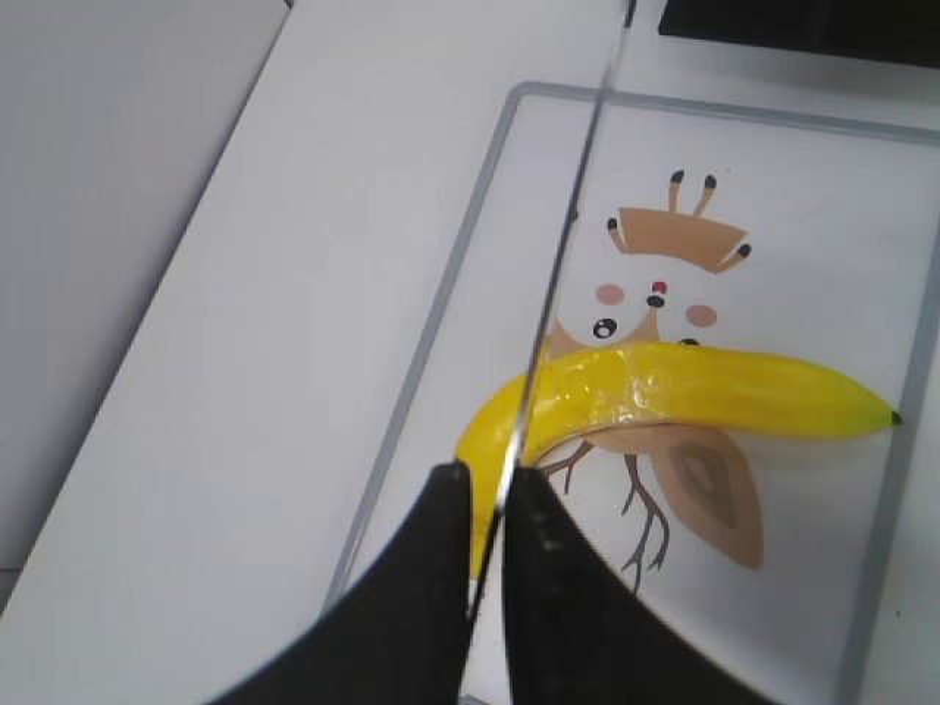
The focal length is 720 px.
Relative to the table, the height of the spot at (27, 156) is nine centimetres.
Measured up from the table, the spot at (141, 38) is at seven centimetres.
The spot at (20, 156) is ten centimetres above the table.
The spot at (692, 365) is three centimetres above the table.
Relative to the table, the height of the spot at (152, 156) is three centimetres.
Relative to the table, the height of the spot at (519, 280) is zero centimetres.
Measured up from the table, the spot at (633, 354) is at three centimetres.
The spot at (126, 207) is three centimetres above the table.
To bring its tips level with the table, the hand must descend twenty-one centimetres.
